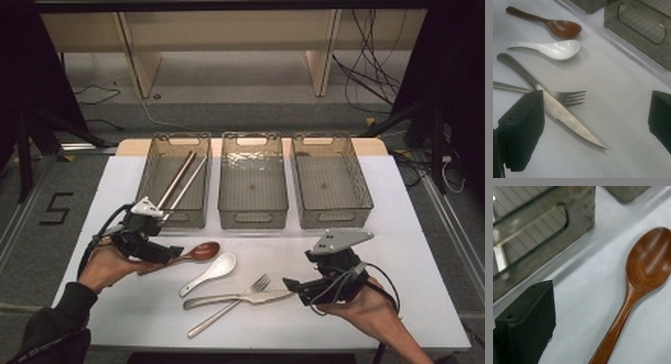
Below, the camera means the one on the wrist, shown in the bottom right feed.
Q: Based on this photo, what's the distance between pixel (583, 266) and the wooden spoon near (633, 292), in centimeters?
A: The distance is about 5.3cm.
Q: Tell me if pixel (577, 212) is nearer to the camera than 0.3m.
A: Yes.
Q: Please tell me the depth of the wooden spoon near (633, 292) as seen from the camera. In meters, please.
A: About 0.165m from the camera.
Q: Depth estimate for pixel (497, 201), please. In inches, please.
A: Estimated at 8.6in.
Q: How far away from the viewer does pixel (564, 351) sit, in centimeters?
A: Maybe 16.1cm.
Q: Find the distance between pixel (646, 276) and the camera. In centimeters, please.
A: I'd say 16.6cm.
